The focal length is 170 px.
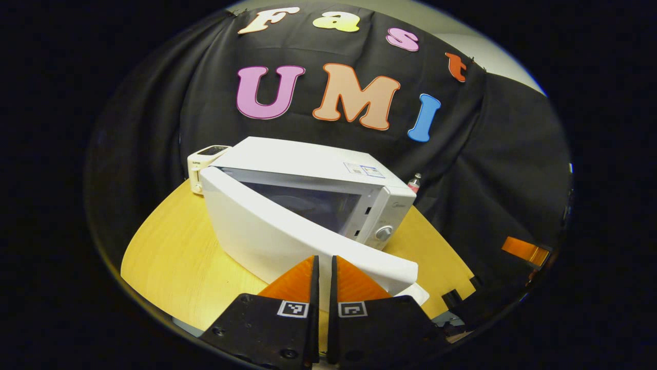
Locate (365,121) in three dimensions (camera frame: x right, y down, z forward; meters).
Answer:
(0.163, -0.338, 0.669)

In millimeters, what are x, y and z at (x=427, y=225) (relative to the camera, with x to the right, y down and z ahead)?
(421, 187, 592)

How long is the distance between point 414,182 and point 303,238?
2.181ft

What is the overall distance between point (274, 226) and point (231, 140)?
0.746 meters

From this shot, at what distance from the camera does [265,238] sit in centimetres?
17.8

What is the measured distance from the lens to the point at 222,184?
0.192 metres

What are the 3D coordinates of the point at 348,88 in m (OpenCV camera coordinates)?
(0.084, -0.489, 0.587)

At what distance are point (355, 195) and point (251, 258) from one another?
0.251 metres

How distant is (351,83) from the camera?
1.887 feet

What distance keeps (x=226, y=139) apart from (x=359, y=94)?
0.679 meters

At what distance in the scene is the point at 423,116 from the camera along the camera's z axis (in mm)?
659

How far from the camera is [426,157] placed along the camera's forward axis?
75.2cm

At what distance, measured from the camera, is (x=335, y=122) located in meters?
0.672

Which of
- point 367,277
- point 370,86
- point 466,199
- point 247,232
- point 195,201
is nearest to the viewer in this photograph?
point 367,277

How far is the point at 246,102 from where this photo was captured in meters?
0.594

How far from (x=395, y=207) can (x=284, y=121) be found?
61.2cm

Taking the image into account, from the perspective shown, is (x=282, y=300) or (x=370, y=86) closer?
(x=282, y=300)

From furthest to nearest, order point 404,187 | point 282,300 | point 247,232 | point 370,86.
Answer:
1. point 370,86
2. point 404,187
3. point 247,232
4. point 282,300

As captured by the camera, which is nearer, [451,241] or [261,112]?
[261,112]

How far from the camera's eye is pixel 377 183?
12.24 inches

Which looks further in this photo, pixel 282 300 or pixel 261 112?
pixel 261 112

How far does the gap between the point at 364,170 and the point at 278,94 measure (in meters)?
0.564

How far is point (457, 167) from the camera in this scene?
778mm
